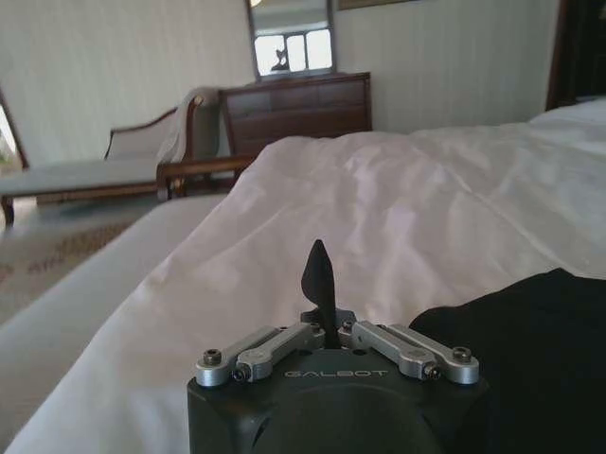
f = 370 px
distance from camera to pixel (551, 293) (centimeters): 32.4
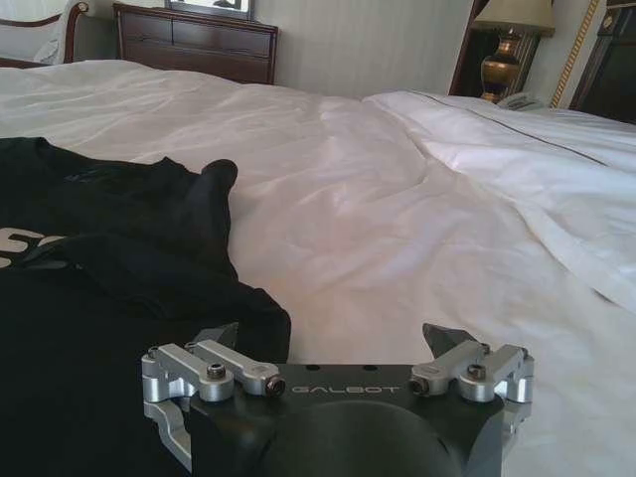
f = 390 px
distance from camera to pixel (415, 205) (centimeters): 50.6
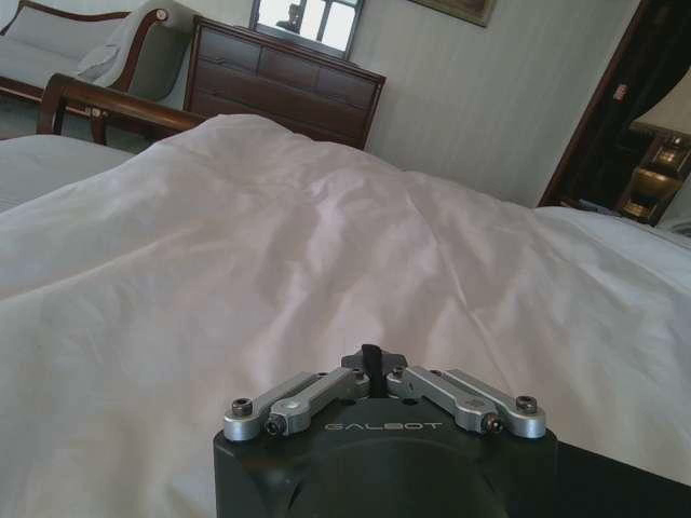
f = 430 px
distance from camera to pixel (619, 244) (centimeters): 114.8
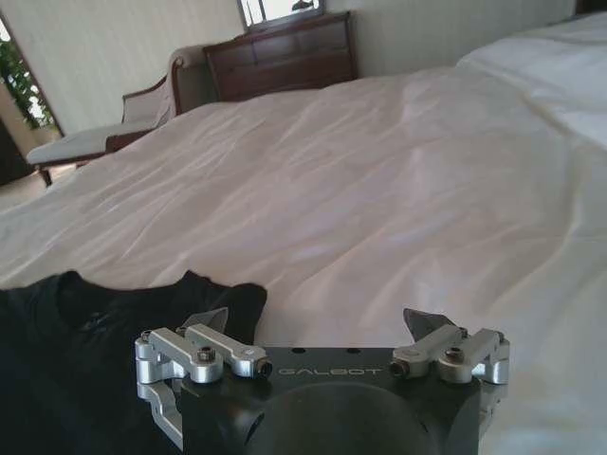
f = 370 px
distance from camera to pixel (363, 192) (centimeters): 51.4
